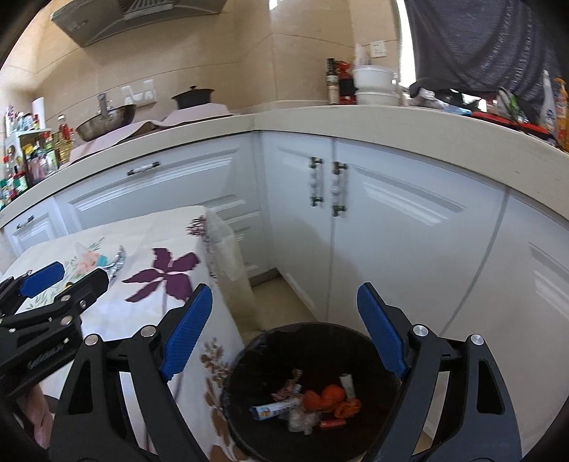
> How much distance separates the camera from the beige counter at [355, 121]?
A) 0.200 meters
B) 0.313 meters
B
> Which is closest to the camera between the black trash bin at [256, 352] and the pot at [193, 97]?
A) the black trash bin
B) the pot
A
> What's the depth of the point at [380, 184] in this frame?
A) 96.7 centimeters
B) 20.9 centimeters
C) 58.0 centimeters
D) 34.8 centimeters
D
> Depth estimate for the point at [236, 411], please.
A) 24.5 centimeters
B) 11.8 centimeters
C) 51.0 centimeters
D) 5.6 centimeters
A
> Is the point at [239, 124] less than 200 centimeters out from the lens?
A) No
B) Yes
B
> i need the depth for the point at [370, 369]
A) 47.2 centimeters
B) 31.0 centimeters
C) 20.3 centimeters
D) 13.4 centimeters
B
